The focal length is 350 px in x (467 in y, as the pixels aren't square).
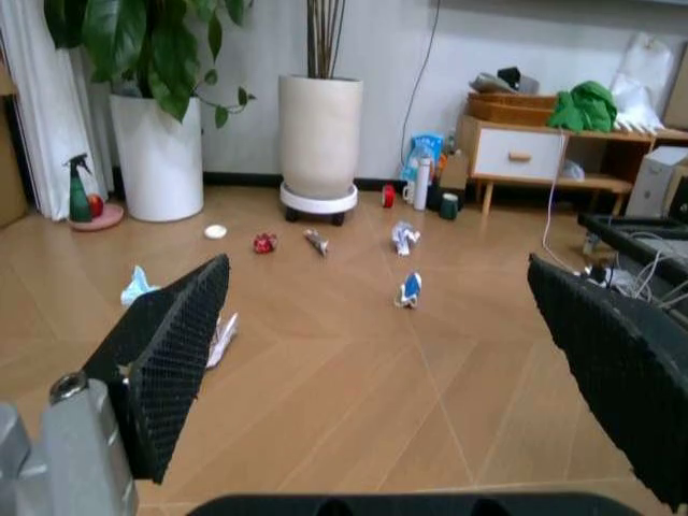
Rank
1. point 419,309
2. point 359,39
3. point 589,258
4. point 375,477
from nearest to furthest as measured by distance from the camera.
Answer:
point 375,477
point 419,309
point 589,258
point 359,39

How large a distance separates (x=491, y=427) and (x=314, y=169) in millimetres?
1073

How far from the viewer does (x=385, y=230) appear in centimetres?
169.8

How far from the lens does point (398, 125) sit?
2058 mm

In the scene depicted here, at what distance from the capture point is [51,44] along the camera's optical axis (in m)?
1.369

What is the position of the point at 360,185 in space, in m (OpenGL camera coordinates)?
(0.132, 0.350, -2.148)

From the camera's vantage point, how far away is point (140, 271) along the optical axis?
1.144 m

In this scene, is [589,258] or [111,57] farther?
[589,258]

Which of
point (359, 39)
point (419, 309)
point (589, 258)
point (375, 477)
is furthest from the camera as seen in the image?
point (359, 39)

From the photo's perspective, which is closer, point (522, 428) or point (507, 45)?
point (522, 428)

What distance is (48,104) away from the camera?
1.410 metres

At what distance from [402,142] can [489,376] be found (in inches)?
54.67

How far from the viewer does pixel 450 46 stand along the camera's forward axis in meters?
1.962

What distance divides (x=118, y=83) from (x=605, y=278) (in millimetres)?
2139

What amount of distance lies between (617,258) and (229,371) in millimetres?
1589

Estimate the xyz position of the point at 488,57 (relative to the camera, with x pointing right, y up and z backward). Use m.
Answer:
(0.873, 0.890, -1.999)

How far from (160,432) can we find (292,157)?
61.57 inches

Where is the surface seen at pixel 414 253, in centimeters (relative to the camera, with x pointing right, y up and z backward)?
(32.9, 2.4, -151.6)

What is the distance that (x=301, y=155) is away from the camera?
1554 mm

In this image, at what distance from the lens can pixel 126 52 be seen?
47.69 inches

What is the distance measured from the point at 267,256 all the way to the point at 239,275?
0.165 meters

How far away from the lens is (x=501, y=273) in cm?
142.5

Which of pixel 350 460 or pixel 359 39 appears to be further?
pixel 359 39
